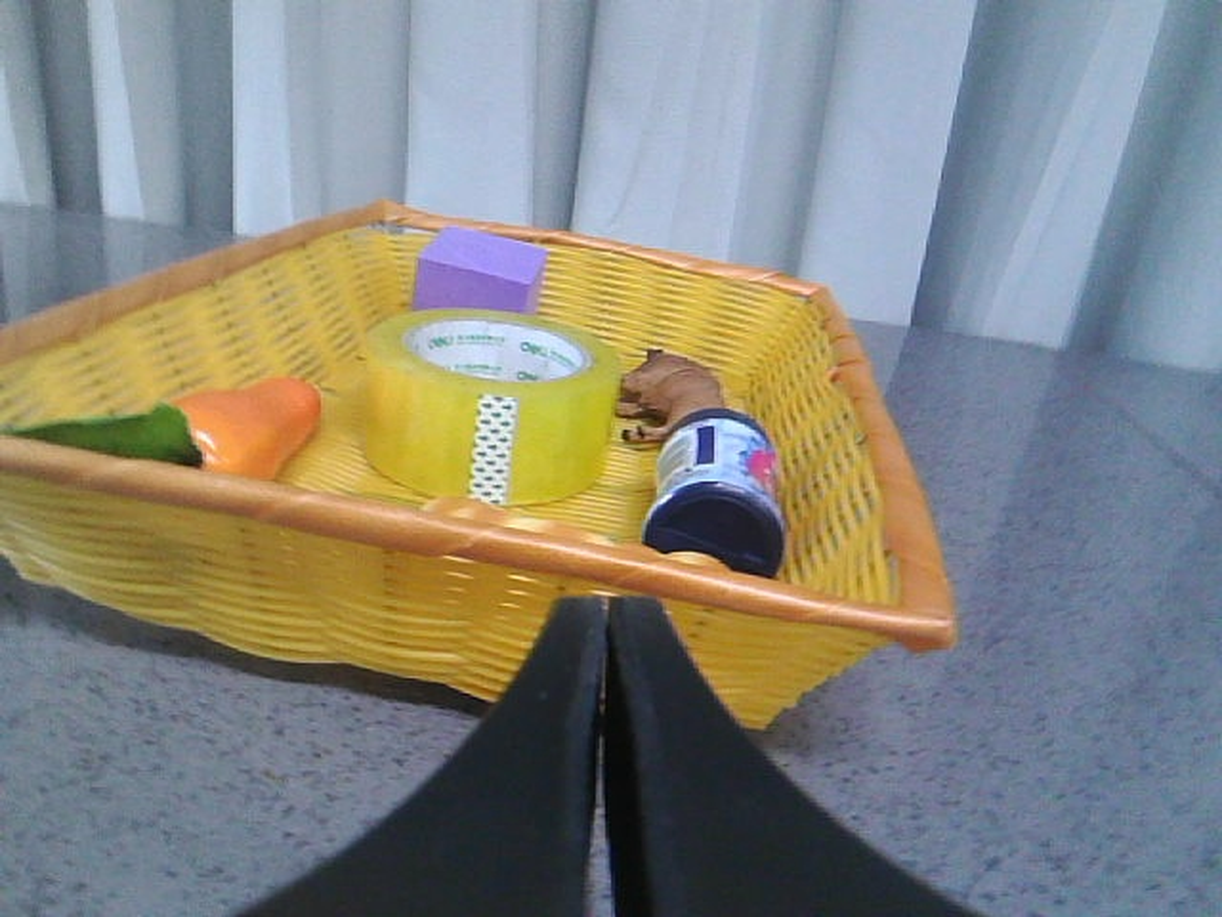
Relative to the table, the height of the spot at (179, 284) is 0.07 m.
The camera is 0.19 m above the table.
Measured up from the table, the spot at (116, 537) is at 0.05 m.
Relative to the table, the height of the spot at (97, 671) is 0.00 m.
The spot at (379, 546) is 0.07 m above the table.
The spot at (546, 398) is 0.06 m above the table.
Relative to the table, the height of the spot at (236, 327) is 0.05 m.
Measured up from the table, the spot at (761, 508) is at 0.05 m.
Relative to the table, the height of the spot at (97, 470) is 0.08 m.
